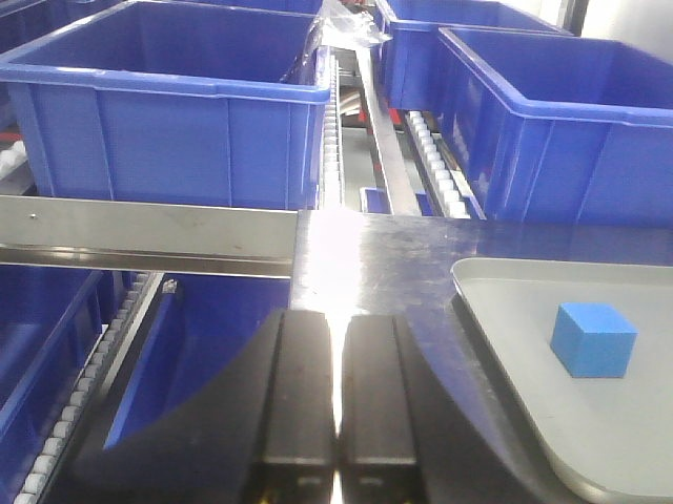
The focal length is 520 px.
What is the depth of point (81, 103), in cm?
52.9
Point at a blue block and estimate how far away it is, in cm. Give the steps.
Location: (594, 338)
Endpoints: (594, 302), (594, 377)
Size in pixels = 377 - 302 = 75 px
Actual size: about 4.9 cm
Depth = focal length * actual size / size in pixels = 520 * 4.9 / 75 = 34.0 cm
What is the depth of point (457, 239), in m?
0.54
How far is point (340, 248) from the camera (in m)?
0.49
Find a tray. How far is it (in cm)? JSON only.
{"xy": [494, 315], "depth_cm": 40.8}
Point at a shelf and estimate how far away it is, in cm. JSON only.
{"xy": [147, 233], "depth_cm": 63.1}
